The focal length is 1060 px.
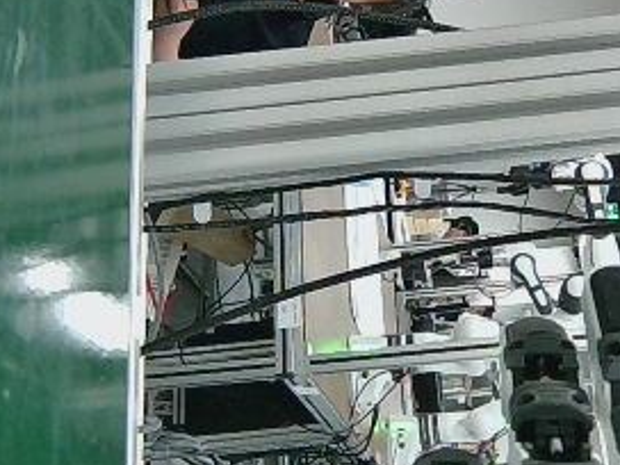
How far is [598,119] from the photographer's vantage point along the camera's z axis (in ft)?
1.565

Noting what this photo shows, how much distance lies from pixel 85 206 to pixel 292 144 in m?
0.203

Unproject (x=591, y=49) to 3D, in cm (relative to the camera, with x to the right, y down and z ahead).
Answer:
(13.0, -8.5, 47.8)

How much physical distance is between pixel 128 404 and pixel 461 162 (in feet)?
0.730

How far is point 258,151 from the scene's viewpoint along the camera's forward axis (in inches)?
19.79

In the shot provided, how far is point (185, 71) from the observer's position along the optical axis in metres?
0.513

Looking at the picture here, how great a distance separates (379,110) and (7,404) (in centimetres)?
28.0

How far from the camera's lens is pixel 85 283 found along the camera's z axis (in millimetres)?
300

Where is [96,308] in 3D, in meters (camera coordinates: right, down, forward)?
(-0.059, 0.022, 0.308)

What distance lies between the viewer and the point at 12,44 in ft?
0.873

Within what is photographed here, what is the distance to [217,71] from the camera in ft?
1.668

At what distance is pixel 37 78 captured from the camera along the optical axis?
28.0cm

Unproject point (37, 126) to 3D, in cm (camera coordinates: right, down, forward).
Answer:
(-6.8, -2.7, 27.6)

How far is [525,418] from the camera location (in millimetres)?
218

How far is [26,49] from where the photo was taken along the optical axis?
274 mm
